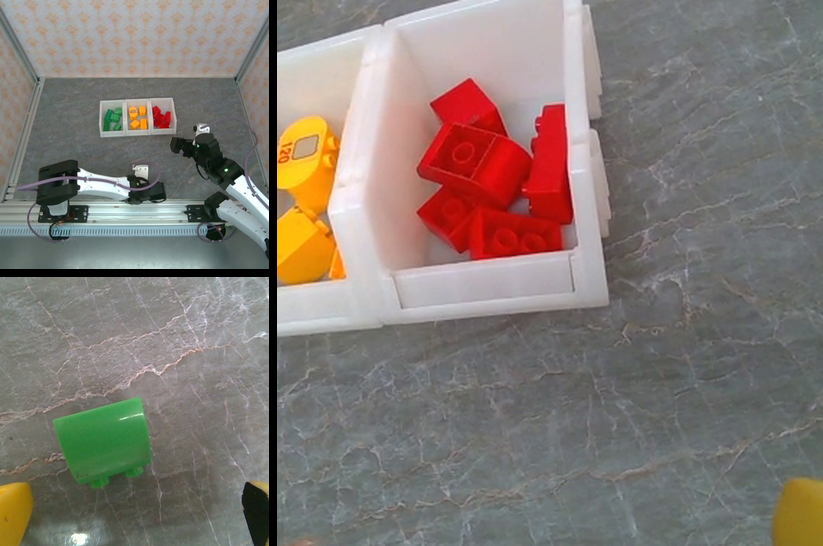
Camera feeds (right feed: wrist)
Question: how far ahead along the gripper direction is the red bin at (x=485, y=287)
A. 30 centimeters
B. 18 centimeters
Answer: B

